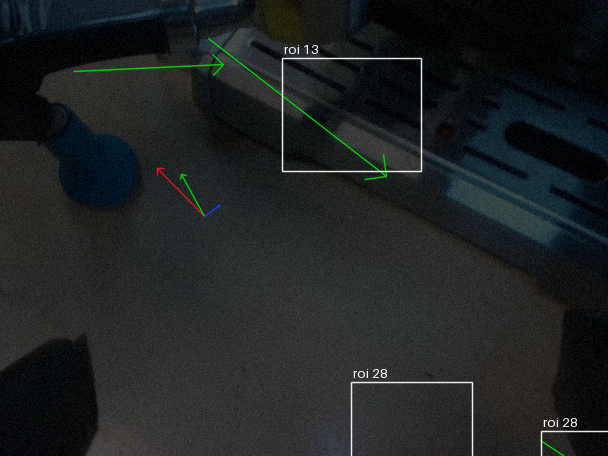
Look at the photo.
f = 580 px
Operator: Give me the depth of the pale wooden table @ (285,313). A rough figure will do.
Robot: 34 centimeters
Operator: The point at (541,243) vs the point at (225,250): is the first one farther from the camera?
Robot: No
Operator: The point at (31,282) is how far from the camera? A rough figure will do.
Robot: 36 centimeters
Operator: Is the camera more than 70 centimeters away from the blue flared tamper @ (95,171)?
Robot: No
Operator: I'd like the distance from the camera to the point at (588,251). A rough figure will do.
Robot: 29 centimeters
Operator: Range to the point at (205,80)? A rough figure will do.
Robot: 35 centimeters
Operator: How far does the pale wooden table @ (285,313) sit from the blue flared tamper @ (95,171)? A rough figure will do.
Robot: 14 centimeters
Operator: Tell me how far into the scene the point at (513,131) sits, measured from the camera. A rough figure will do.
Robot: 32 centimeters
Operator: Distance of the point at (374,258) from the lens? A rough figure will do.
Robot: 35 centimeters
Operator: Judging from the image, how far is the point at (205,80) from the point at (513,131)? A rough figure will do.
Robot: 18 centimeters
